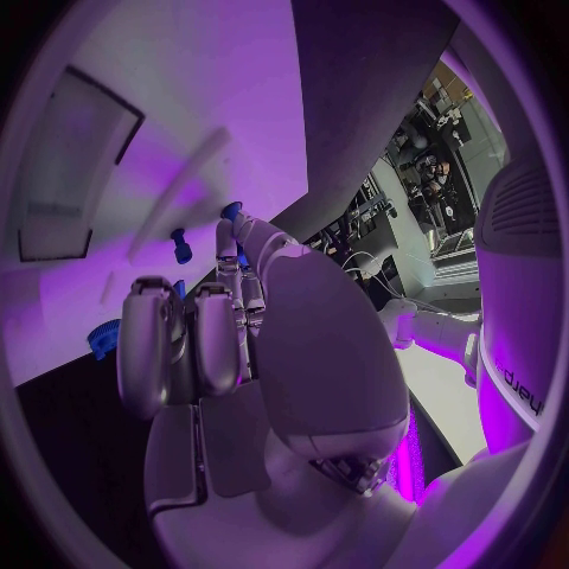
Depth reading at the spot at 227,136 in millimetres? 74 millimetres
What's the z-distance of the spot at 305,134 from the camera in millimetres? 111 millimetres
How far away from the viewer does the spot at 160,266 sit in millimetres? 131 millimetres
By what amount is the spot at 376,134 deeper than the spot at 160,260 in millimetres? 40 millimetres
